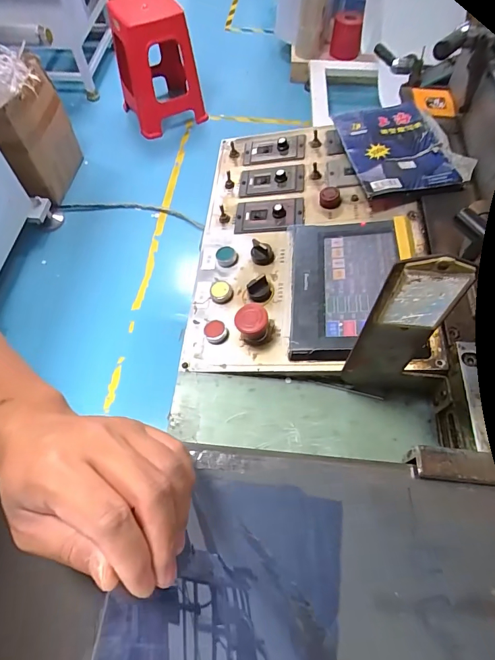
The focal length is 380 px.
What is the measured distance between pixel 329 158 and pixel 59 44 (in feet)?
7.517

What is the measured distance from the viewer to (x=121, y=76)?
2.042 metres

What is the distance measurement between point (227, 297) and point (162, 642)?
359mm

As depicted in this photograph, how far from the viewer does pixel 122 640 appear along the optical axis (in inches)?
8.75

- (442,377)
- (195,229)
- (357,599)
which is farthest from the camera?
(195,229)

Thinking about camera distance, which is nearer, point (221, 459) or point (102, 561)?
point (102, 561)

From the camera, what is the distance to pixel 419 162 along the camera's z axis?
541 mm

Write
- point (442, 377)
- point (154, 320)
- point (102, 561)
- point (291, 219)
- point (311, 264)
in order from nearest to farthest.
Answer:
point (102, 561)
point (442, 377)
point (311, 264)
point (291, 219)
point (154, 320)

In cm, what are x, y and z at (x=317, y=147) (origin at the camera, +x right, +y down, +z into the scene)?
(11.3, -29.4, 61.8)

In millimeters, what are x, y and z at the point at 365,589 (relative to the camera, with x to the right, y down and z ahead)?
(71, 156, 231)

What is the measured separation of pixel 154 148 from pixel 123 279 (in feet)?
2.911

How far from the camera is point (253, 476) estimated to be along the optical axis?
264mm

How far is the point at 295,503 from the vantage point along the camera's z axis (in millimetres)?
253

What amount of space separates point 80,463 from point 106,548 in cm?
4.2

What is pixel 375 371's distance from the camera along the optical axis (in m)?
0.405

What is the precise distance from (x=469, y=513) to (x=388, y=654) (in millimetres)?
98

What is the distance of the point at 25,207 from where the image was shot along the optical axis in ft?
5.266

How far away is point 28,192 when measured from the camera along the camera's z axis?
1.596 metres

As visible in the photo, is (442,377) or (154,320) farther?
(154,320)

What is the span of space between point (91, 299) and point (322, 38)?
2.054 metres

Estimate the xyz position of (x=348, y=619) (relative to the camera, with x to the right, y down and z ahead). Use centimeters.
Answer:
(5.9, 16.8, 22.4)

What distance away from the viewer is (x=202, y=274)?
0.532 m
